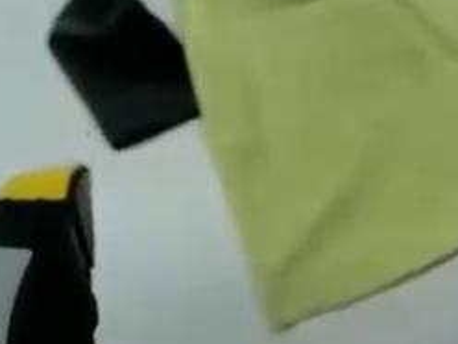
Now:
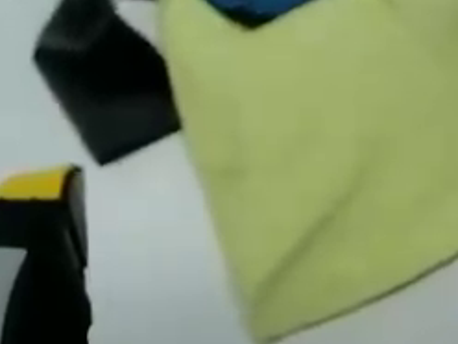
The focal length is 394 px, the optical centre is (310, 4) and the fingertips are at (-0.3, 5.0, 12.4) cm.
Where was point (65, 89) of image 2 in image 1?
[80, 75]
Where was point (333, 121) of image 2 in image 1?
[347, 111]
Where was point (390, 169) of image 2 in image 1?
[403, 159]
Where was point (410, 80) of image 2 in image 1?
[422, 74]
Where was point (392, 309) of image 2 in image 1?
[405, 296]
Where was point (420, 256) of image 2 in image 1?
[433, 244]
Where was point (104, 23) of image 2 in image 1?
[120, 9]
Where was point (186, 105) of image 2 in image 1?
[204, 93]
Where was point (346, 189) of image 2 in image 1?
[359, 179]
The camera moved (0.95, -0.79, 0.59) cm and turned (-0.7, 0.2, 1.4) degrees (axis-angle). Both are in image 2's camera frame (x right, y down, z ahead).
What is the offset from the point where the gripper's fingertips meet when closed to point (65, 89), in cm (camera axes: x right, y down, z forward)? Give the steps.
Match in image 1: (80, 75)
Lens distortion: too large to triangulate
Estimated depth ≈ 20.8 cm
Right of the camera ≈ -15.4 cm
Down from the camera ≈ 5.3 cm
From the fingertips = (right, down, depth) - fingertips = (-15.4, 5.3, 20.8) - (-0.3, 5.0, 12.4) = (-15.1, 0.3, 8.4) cm
Would the fingertips close on that exact spot? no
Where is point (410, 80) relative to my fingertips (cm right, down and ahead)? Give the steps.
Match in image 1: (422, 74)
Lens distortion: small
Without the rotation = (422, 74) rotated by (0.7, -0.2, -1.4) degrees = (422, 66)
Parallax in y = 66 - 80 = -14 px
Pixels from centre = 66 - 4 = 62 px
Depth = (focal length × move down - pixels from centre × move ahead) / parallax = (394 × (-0.79) - 62 × 0.59) / (-14) = (-311.26 - 36.58) / (-14) = -347.84 / (-14) = 24.8 cm
Right of the camera ≈ 6.6 cm
Down from the camera ≈ 4.9 cm
From the fingertips = (right, down, depth) - fingertips = (6.6, 4.9, 24.8) - (-0.3, 5.0, 12.4) = (6.9, -0.1, 12.4) cm
Would the fingertips close on that exact spot? no
